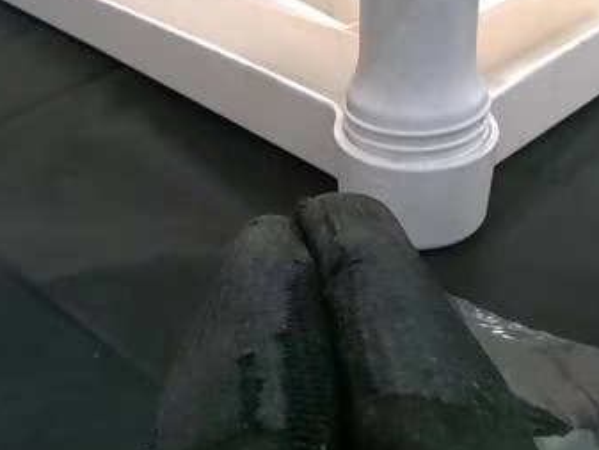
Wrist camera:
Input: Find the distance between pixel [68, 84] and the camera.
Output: 39.5 centimeters
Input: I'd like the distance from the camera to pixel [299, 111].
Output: 29.0 centimeters
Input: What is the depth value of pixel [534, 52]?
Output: 37.2 centimeters
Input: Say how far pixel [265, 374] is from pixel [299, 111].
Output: 23.4 centimeters
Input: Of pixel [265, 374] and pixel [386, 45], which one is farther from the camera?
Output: Pixel [386, 45]
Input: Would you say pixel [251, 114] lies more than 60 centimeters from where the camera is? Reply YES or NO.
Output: NO
